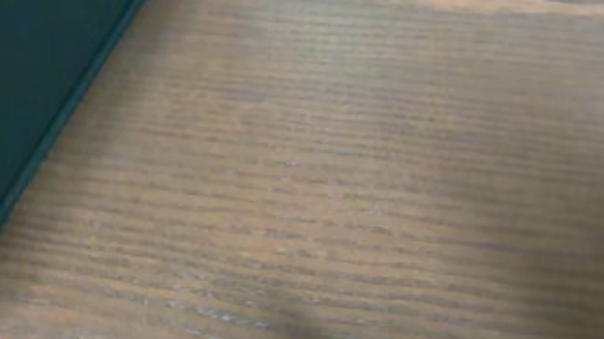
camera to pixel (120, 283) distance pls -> 184 millimeters
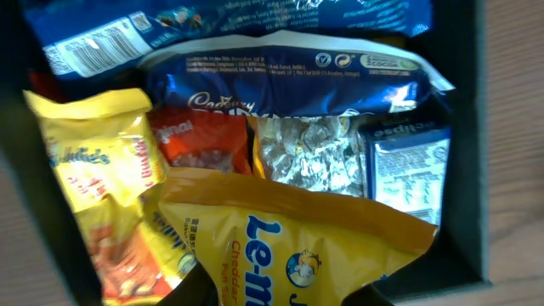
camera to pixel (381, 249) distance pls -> 62 millimeters
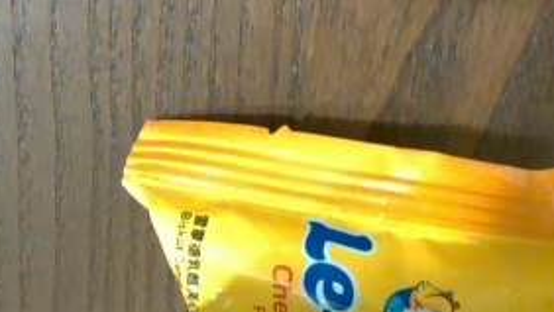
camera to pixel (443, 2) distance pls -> 86 millimeters
